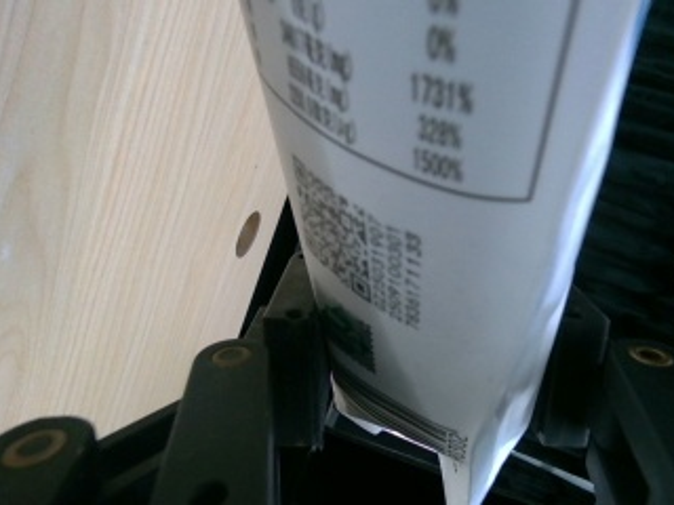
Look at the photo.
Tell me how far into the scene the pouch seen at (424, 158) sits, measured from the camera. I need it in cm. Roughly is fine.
About 5 centimeters.
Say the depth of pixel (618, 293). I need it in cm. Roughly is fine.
About 167 centimeters.
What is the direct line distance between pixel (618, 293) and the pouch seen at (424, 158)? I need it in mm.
About 1955 millimeters.
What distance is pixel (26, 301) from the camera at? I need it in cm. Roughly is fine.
About 22 centimeters.
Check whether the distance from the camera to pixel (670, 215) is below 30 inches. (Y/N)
N.
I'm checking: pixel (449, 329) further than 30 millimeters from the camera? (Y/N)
Y.
